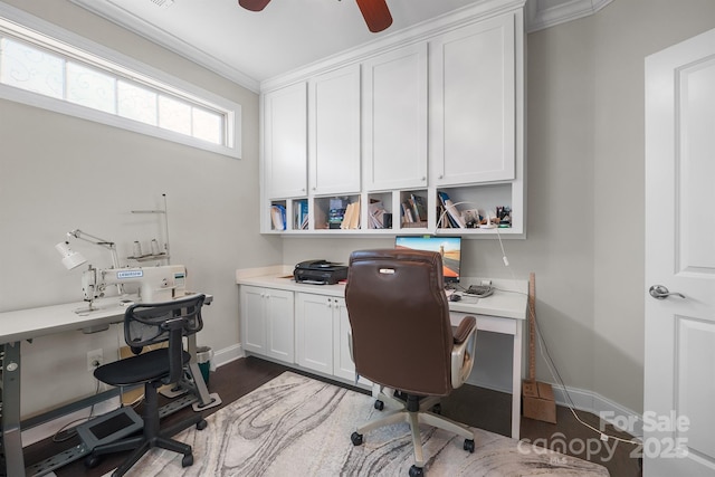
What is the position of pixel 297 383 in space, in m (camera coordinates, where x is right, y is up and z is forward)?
(-0.49, -1.20, 2.43)

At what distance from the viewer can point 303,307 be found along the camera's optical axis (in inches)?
101

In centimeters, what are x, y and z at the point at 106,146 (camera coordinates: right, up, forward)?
(-179, 65, 210)

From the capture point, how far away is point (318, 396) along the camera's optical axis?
2246mm

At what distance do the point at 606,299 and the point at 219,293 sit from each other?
312cm

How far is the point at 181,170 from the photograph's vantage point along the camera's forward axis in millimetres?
2551

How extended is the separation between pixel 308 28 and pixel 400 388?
8.49 feet

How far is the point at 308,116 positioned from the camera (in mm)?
2836

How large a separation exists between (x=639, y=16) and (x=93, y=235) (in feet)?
12.3

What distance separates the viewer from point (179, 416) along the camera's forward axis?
2023 mm

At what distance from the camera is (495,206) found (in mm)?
2299

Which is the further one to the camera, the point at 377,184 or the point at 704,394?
the point at 377,184

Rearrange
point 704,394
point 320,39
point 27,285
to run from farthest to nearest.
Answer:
1. point 320,39
2. point 27,285
3. point 704,394

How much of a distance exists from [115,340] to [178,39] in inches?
94.5

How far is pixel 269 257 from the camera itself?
10.9 feet

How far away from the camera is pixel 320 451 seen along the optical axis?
167 cm

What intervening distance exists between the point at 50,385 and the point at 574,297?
349 cm

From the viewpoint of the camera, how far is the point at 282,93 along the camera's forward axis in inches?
119

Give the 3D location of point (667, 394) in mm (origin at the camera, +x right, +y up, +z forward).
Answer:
(1454, -734, 1382)

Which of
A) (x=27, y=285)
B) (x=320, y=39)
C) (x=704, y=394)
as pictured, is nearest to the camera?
(x=704, y=394)

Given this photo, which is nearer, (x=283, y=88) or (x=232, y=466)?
(x=232, y=466)

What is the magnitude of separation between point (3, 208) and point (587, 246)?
3644mm

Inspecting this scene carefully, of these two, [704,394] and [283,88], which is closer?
[704,394]
